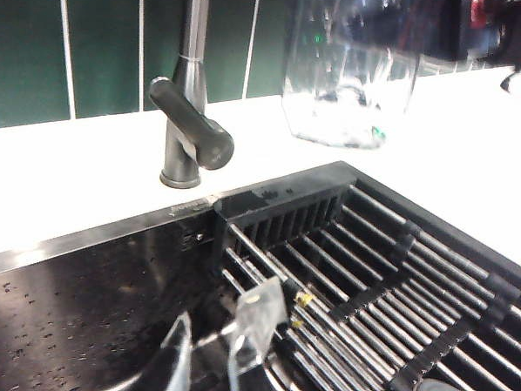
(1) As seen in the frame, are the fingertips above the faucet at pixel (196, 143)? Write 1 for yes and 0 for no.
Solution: 0
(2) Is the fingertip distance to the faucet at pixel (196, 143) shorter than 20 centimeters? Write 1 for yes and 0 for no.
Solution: 0
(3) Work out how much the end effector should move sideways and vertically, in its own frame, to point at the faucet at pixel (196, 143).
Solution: left by 4.2 centimeters, then down by 6.2 centimeters
